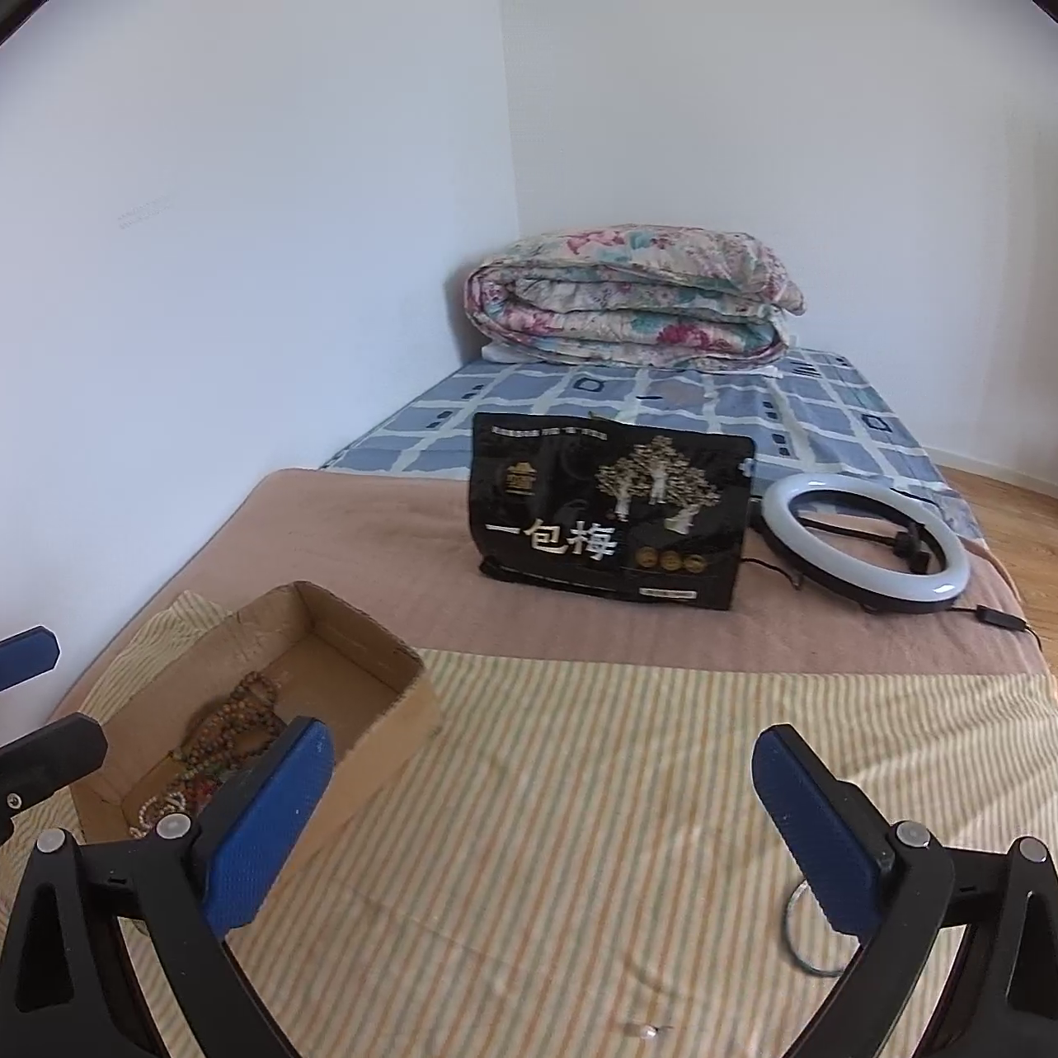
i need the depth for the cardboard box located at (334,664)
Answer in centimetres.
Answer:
38.1 cm.
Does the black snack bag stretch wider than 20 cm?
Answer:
No.
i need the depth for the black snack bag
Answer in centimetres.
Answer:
41.3 cm.
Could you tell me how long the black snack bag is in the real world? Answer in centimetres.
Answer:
23.2 cm.
